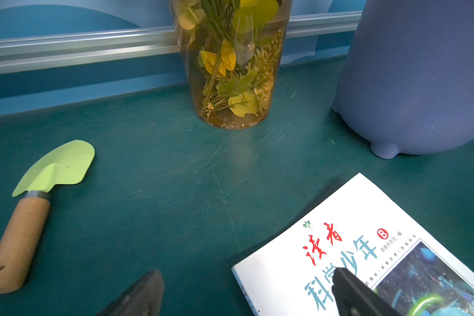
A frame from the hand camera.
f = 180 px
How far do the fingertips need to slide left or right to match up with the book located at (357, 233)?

Roughly 108 millimeters to the right for the book located at (357, 233).

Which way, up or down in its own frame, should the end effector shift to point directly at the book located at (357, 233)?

For pointing at the book located at (357, 233), the required vertical shift in the tool frame is down.

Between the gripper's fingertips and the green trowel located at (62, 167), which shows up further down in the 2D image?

In the 2D image, the gripper's fingertips appear further down.

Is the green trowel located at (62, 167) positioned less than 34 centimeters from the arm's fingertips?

Yes.

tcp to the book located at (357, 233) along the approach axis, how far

That'd be 65 millimeters.

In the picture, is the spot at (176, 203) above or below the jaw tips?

The spot at (176, 203) appears above the jaw tips in the picture.

